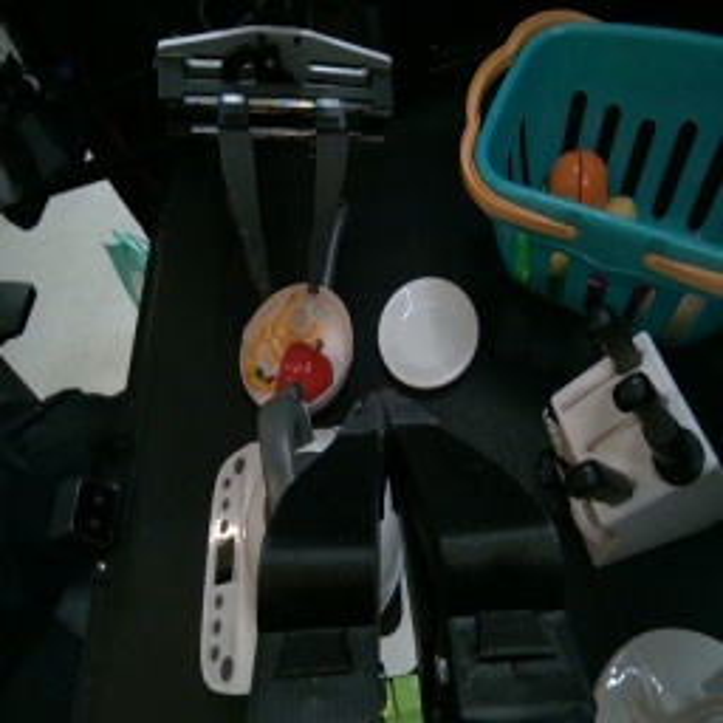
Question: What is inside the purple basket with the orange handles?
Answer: The basket is teal, not purple; it holds toy food.

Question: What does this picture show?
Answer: A black gripper reaches over a dark table with bowls and dishes, a basket of toy food, a white block with black handles, and a second gripper at the far side.

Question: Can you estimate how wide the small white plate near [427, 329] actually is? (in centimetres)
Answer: approx. 10.0 cm

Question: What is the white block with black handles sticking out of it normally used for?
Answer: Holding kitchen knives

